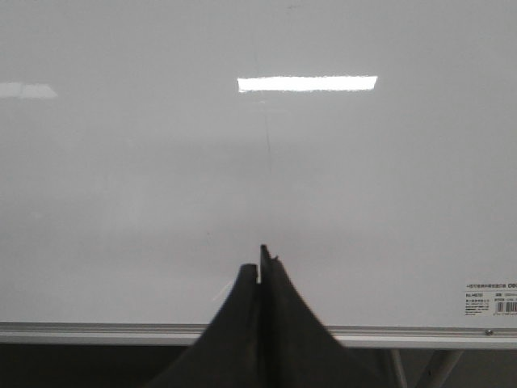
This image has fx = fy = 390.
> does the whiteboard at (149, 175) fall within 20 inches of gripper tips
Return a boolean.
True
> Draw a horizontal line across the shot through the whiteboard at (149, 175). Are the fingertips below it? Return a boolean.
True
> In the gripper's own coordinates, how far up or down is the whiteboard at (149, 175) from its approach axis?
Down: 1.3 inches
